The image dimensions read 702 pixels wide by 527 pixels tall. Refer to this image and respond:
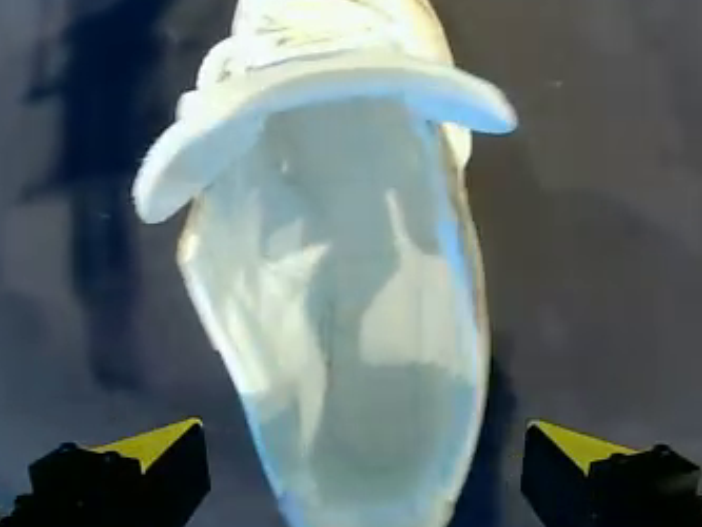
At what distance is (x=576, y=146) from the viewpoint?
218 mm

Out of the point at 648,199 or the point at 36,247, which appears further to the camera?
the point at 36,247

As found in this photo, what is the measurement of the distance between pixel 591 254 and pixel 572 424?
0.099 m

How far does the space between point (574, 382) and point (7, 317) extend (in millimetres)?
372

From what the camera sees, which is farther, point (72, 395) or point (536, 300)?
point (72, 395)

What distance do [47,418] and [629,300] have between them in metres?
0.384

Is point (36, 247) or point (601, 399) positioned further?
point (36, 247)

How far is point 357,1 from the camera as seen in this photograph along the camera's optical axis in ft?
0.484

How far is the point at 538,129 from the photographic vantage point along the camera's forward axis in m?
0.219

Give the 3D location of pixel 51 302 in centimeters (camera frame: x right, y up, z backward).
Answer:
(-19.5, -2.5, -24.1)

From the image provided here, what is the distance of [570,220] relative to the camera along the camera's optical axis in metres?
0.219

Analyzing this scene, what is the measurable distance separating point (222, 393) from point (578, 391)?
20.2 centimetres

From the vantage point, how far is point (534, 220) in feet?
0.724

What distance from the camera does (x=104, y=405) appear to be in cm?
24.0

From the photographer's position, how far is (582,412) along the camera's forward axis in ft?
0.725

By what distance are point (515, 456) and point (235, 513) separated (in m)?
0.172

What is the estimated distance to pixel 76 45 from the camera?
0.775ft

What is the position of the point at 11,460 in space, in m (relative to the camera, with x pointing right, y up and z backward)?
(-0.271, -0.155, -0.250)

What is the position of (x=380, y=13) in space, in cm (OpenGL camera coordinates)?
(1.0, 9.4, -14.8)

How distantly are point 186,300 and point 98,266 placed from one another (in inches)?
2.54

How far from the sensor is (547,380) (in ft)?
0.729
